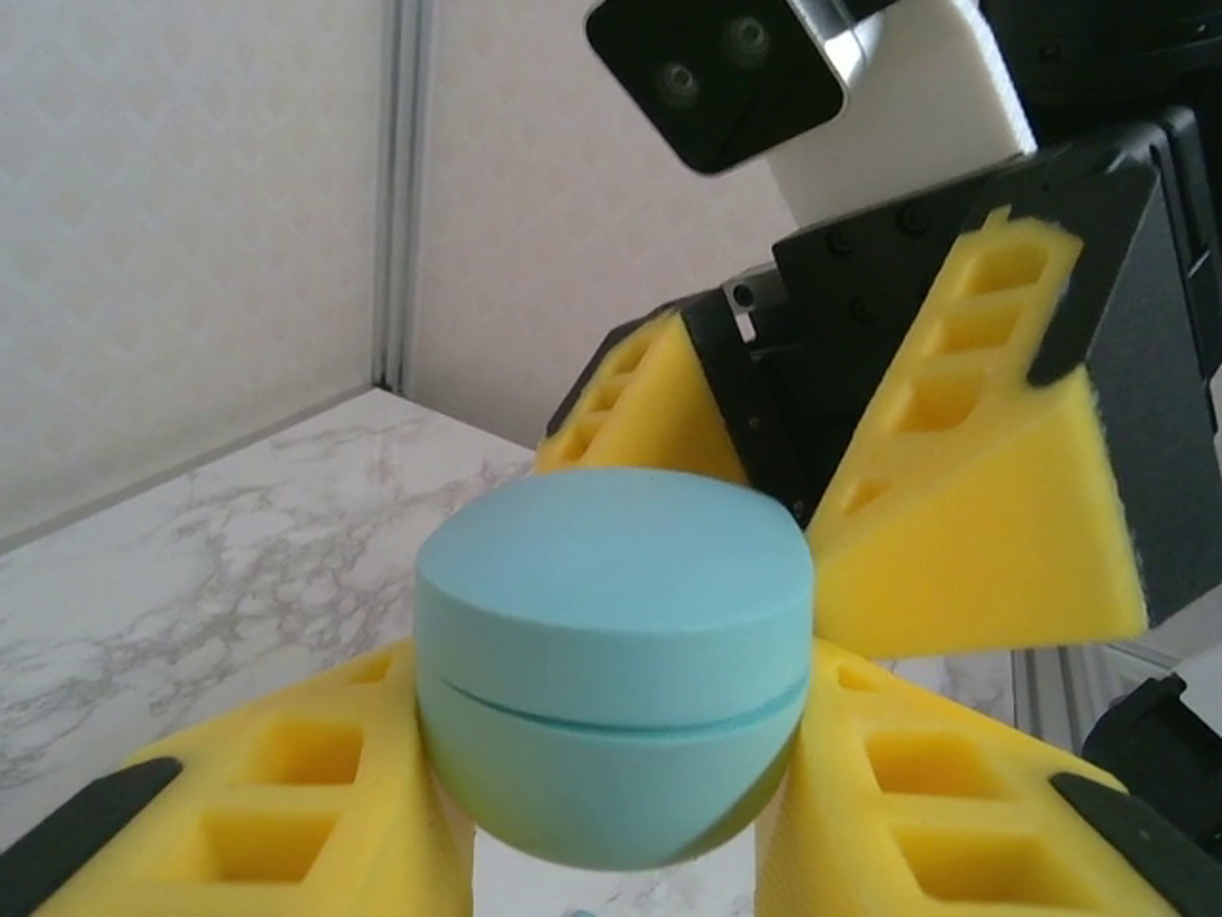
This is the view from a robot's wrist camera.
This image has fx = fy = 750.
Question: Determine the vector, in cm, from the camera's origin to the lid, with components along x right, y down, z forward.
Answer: -0.1, 1.1, 6.0

